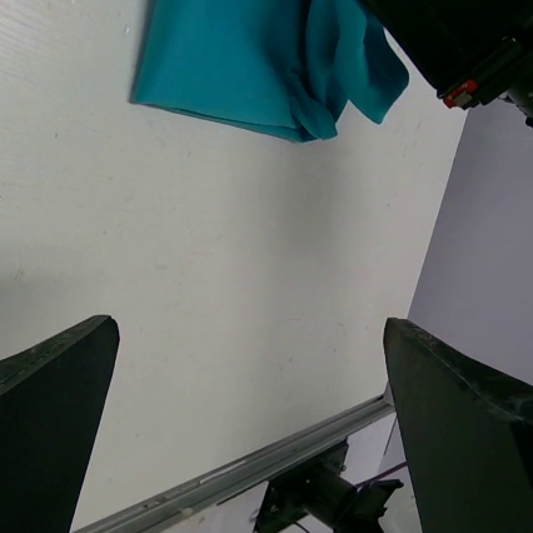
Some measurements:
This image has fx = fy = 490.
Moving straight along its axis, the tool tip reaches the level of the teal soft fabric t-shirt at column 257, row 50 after 9.9 inches.
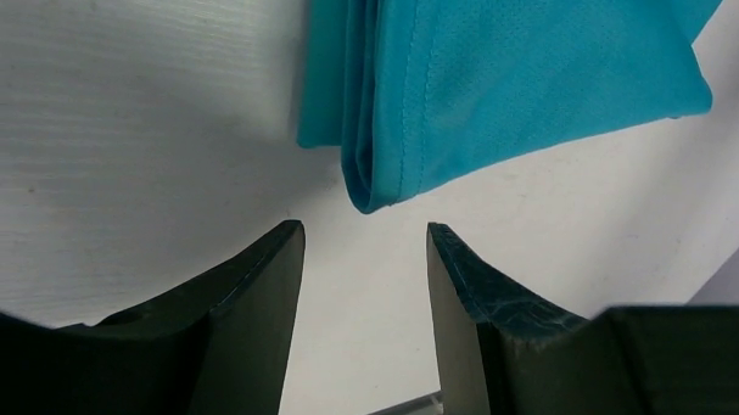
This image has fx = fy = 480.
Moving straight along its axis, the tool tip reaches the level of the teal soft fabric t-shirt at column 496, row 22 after 0.9 inches.
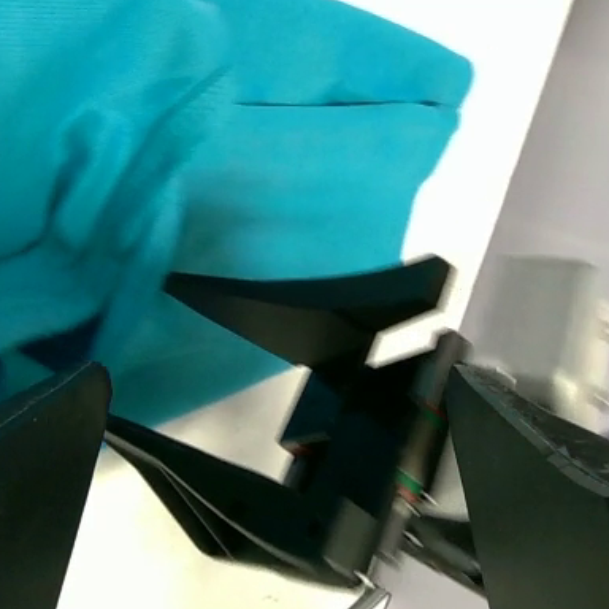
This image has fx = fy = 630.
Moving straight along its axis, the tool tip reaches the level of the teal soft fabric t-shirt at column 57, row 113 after 3.3 inches.
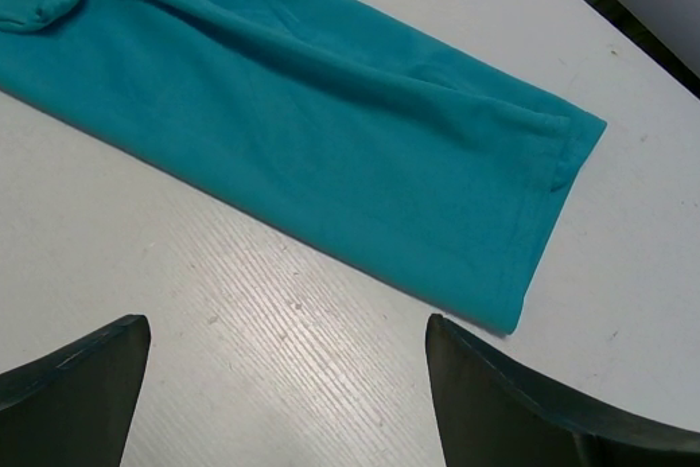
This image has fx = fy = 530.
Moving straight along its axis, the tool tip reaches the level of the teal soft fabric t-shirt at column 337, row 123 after 9.7 inches.
